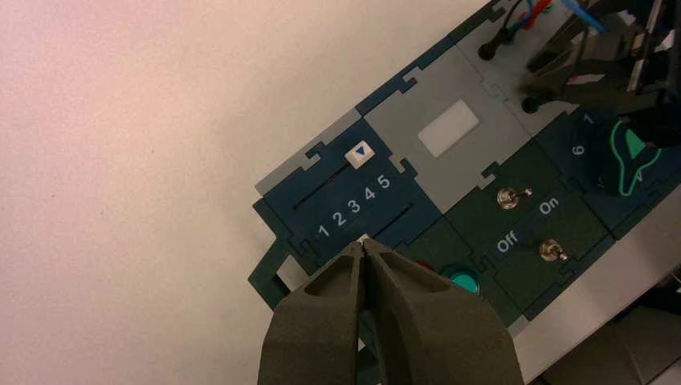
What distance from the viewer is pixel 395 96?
277 mm

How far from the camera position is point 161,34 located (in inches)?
13.95

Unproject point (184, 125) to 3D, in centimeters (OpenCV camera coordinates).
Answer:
(-15.6, -6.8, 34.9)

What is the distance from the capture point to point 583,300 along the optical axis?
0.36 meters

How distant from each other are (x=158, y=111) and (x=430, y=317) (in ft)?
1.19

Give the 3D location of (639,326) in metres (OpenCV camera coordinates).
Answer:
(0.434, 0.195, 0.497)

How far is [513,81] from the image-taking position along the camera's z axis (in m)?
0.28

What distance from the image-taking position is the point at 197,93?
1.157ft

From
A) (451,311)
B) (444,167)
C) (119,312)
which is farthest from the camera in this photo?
(119,312)

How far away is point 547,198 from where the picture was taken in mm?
280

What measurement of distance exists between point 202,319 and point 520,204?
308mm

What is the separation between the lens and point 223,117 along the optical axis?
1.157 ft

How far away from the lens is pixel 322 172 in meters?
0.27

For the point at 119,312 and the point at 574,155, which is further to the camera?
the point at 119,312

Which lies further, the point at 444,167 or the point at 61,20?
the point at 61,20

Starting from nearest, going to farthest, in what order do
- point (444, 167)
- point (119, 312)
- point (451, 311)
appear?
point (451, 311) → point (444, 167) → point (119, 312)

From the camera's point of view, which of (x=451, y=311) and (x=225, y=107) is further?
(x=225, y=107)

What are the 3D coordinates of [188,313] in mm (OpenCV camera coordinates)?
(-148, 118, 338)

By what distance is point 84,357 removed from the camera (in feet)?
1.08

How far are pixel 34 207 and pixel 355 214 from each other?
0.32 m

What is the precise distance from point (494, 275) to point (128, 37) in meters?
0.41

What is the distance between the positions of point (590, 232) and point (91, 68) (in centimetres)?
48.6

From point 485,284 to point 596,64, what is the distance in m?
0.17
